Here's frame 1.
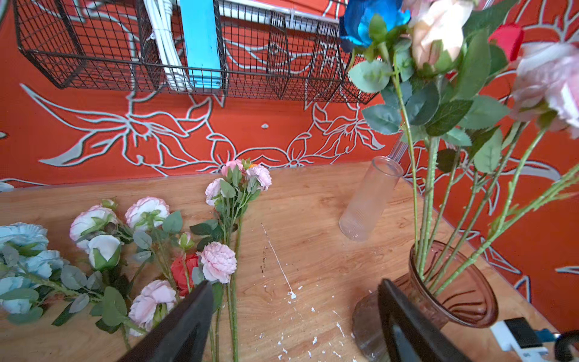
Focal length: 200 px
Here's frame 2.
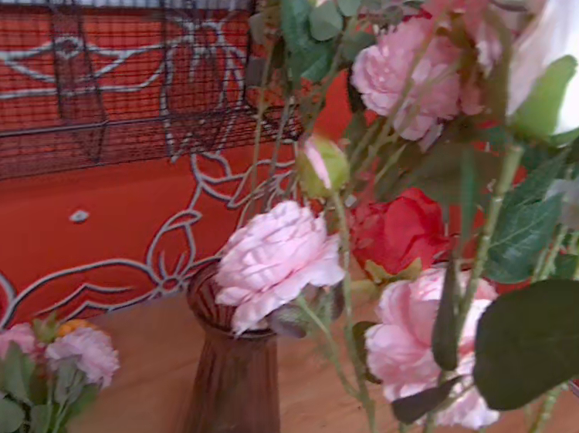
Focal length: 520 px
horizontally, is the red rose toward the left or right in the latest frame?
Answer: right
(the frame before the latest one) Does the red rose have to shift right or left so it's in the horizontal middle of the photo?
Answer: right
